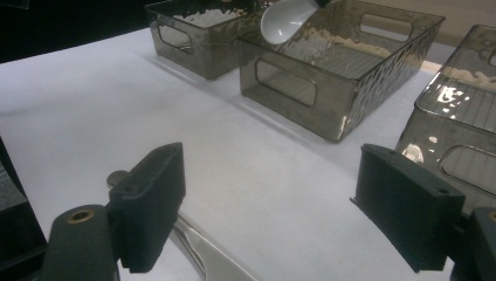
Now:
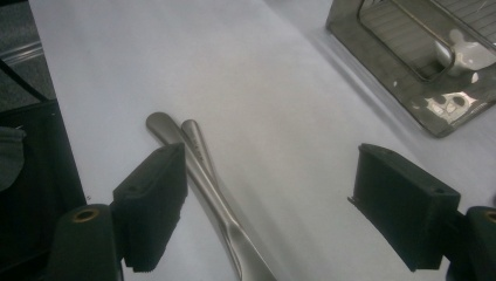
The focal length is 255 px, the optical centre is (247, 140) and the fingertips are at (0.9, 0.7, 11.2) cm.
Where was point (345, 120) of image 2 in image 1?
[269, 146]
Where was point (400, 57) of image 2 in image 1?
[291, 97]
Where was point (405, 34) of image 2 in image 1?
[292, 84]
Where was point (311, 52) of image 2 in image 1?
[233, 110]
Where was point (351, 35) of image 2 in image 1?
[258, 93]
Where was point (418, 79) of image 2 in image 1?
[304, 106]
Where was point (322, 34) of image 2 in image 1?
[239, 98]
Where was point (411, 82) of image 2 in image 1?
[301, 109]
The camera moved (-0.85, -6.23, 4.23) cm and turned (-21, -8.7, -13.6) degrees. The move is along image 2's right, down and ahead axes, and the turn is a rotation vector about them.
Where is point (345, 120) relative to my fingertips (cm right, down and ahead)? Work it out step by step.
In image 1: (269, 146)
Lens distortion: small
With the camera's turn undone = (269, 146) rotated by (21, 8.7, 13.6) degrees = (321, 59)
Disparity in y = 59 − 120 = -61 px
Pixels from centre = 59 − 140 = -81 px
Depth = (focal length × move down − pixels from centre × move ahead) / disparity = (255 × (-6.23) − (-81) × 4.23) / (-61) = (-1588.65 − (-342.63)) / (-61) = -1246.02 / (-61) = 20.4 cm
Right of the camera = (x − centre x) × depth / focal length = (345 − 247) × 20.4 / 255 = 7.8 cm
Down from the camera = (y − centre y) × depth / focal length = (120 − 140) × 20.4 / 255 = -1.6 cm
From the fingertips = (right, down, depth) − fingertips = (7.8, -1.6, 20.4) − (0.9, 0.7, 11.2) = (6.9, -2.3, 9.2) cm
Would the fingertips close on that exact spot? no
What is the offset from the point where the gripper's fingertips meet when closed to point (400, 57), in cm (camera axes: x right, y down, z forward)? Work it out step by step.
In image 1: (291, 97)
Lens distortion: small
With the camera's turn undone = (291, 97) rotated by (21, 8.7, 13.6) degrees = (365, 5)
Disparity in y = 5 − 57 = -52 px
Pixels from centre = 5 − 140 = -135 px
Depth = (focal length × move down − pixels from centre × move ahead) / disparity = (255 × (-6.23) − (-135) × 4.23) / (-52) = (-1588.65 − (-571.05)) / (-52) = -1017.6 / (-52) = 19.6 cm
Right of the camera = (x − centre x) × depth / focal length = (400 − 247) × 19.6 / 255 = 11.8 cm
Down from the camera = (y − centre y) × depth / focal length = (57 − 140) × 19.6 / 255 = -6.4 cm
From the fingertips = (right, down, depth) − fingertips = (11.8, -6.4, 19.6) − (0.9, 0.7, 11.2) = (10.9, -7.1, 8.4) cm
Would the fingertips close on that exact spot? no
